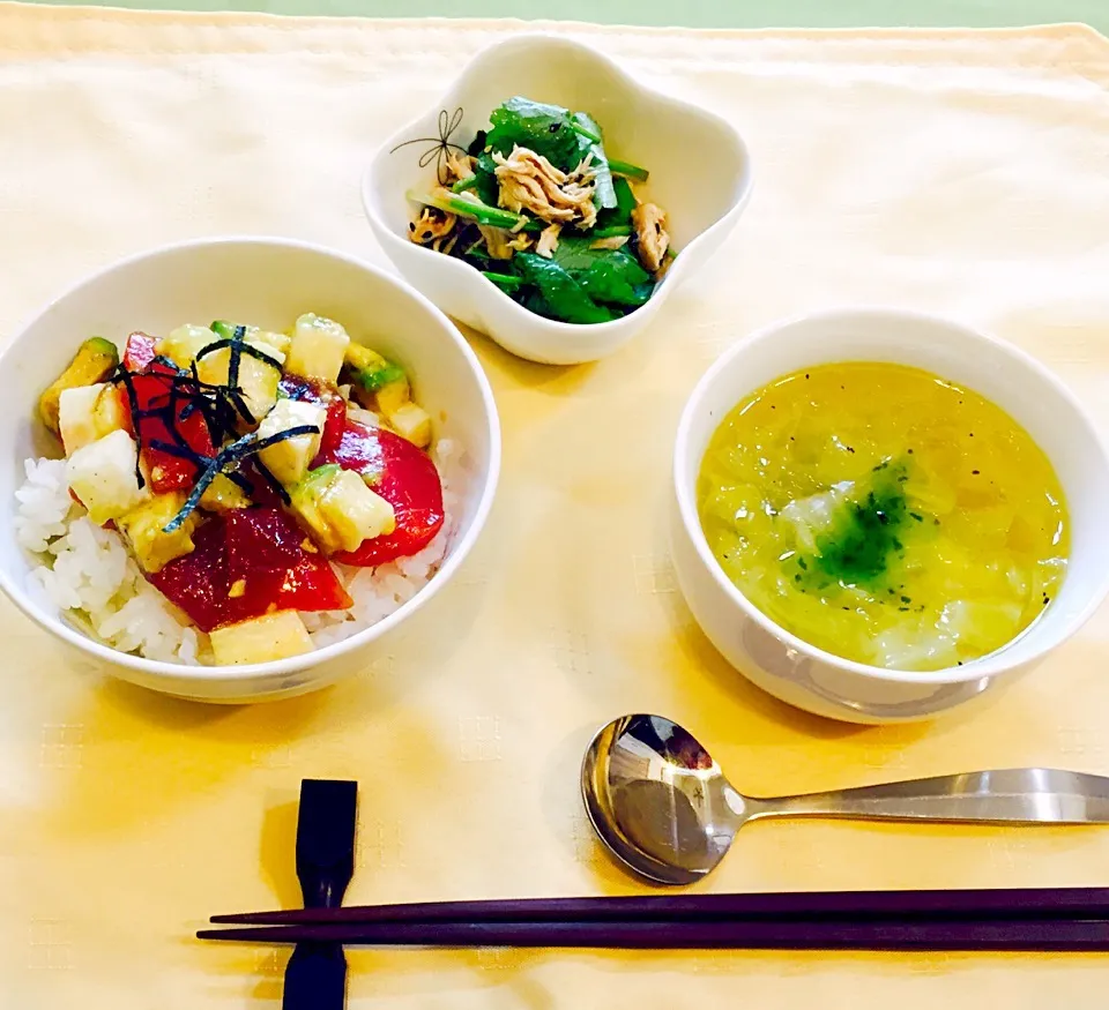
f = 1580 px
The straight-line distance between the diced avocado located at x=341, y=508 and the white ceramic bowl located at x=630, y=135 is 18 cm.
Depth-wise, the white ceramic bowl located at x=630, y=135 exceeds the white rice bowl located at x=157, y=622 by 12 cm.
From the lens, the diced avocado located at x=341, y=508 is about 37 cm away.
